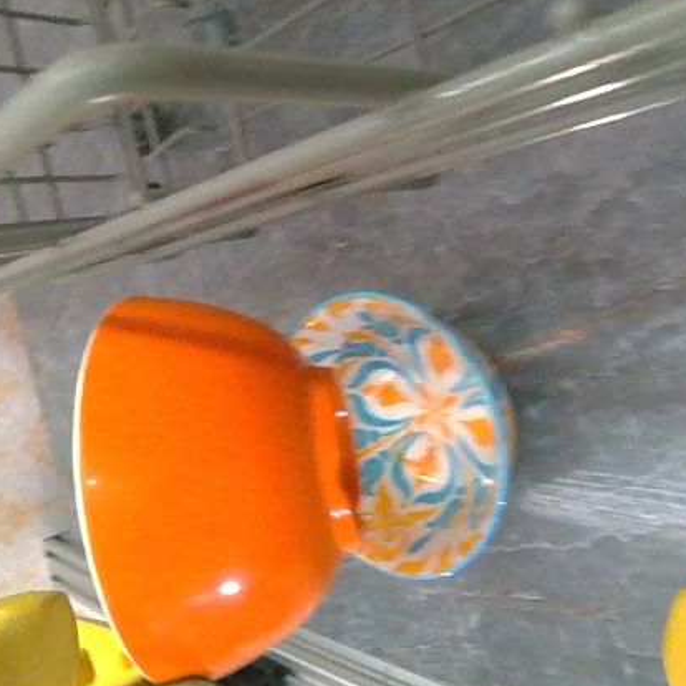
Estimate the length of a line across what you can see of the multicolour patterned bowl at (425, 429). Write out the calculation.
Real size: about 11.1 cm
Edge pixels: (379, 294), (460, 569)
Size in pixels = sqrt((460 - 379)^2 + (569 - 294)^2) = 287 px
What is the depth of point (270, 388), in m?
0.162
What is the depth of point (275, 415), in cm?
16.0
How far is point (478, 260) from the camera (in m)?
0.278
